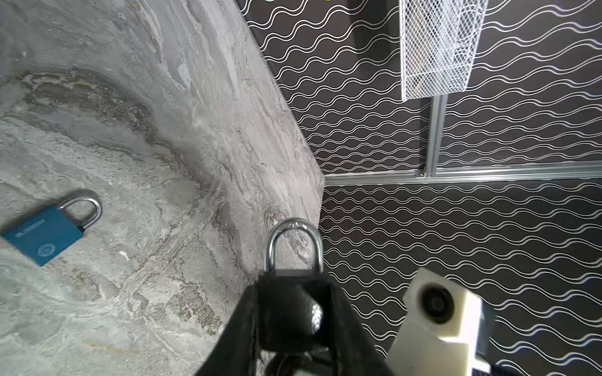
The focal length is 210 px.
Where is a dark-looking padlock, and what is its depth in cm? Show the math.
Pixel: (293, 293)
Endpoints: (257, 285), (330, 285)
Size in pixels = 330 - 257 = 73 px
Real size ≈ 2.9 cm
Depth = focal length × real size / size in pixels = 210 × 2.9 / 73 = 8.3 cm
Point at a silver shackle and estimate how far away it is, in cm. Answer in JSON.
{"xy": [293, 223], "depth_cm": 9.4}
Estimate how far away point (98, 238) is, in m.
0.226
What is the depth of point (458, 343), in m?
0.122
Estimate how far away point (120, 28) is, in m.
0.250
